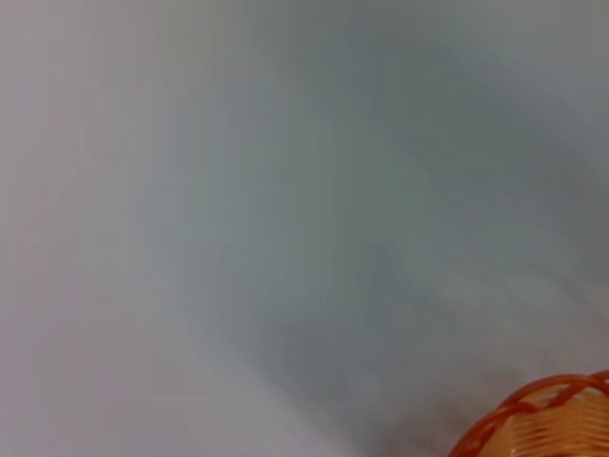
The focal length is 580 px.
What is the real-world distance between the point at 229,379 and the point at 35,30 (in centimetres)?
19.9

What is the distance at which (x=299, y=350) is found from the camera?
0.244m

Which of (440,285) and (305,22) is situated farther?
(305,22)

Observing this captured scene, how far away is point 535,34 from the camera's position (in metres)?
0.299

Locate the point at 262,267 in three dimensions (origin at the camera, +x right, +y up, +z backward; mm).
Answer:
(-16, -16, -256)

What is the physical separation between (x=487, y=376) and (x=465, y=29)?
0.173 metres

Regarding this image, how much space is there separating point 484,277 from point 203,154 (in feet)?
0.459

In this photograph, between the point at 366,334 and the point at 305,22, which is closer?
the point at 366,334

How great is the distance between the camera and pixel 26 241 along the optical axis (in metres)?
0.258

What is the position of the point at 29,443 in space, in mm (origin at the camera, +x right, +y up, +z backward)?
(-106, -84, -231)

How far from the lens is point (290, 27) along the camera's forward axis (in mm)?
297

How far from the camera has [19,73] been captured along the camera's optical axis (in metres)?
0.285

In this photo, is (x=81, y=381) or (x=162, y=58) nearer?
(x=81, y=381)

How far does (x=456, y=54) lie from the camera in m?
0.294

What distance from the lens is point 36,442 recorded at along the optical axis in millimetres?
231

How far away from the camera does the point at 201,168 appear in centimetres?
27.1

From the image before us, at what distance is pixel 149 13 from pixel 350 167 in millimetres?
131

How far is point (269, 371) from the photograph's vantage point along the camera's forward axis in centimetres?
24.2

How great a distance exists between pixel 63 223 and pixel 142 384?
0.081 meters

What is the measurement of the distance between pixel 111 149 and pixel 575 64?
23.1 cm

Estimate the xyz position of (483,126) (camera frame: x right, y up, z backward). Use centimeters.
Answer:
(8.9, 5.1, -28.1)
